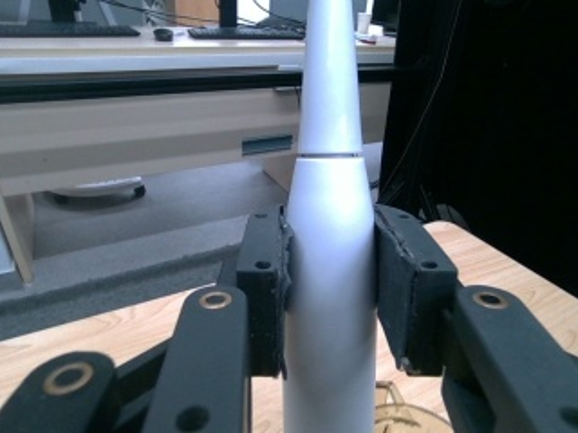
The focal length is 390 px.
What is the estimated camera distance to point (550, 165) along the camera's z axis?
1.04 metres

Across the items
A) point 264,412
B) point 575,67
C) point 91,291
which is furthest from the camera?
point 91,291

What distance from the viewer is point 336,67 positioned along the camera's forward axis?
3.52 inches

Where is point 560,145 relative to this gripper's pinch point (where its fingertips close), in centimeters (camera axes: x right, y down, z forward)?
(69.3, -19.2, 89.4)

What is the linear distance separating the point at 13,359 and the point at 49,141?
0.95 metres

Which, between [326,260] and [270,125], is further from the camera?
[270,125]

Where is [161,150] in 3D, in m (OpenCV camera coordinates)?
(-0.424, -0.219, 1.301)

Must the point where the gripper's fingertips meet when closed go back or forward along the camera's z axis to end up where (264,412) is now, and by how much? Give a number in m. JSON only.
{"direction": "forward", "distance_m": 0.215}

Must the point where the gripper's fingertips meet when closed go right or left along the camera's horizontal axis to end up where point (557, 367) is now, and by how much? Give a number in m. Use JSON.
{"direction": "right", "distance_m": 0.027}

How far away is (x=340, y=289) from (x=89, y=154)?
128.9 cm

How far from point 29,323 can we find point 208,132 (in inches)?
31.29

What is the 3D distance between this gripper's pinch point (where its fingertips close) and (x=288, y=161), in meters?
1.73

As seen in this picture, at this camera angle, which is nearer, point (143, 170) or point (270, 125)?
point (143, 170)

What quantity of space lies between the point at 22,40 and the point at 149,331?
111.1 cm

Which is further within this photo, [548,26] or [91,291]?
[91,291]

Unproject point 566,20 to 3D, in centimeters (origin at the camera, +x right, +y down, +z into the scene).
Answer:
(67.0, -47.4, 94.4)

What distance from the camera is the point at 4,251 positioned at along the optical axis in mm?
1176

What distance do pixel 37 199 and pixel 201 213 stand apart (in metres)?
0.72

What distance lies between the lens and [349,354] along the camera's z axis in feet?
0.29

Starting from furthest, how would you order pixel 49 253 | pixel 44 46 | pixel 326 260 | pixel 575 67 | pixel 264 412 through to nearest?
pixel 49 253, pixel 44 46, pixel 575 67, pixel 264 412, pixel 326 260

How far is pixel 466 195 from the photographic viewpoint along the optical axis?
1327 millimetres

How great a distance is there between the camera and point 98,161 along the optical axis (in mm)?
1217

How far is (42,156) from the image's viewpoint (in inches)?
44.59

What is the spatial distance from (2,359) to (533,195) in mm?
1220

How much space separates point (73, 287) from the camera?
1.25m

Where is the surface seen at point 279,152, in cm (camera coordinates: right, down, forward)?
(-3.9, -25.0, 153.3)

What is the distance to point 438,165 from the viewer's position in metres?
1.39
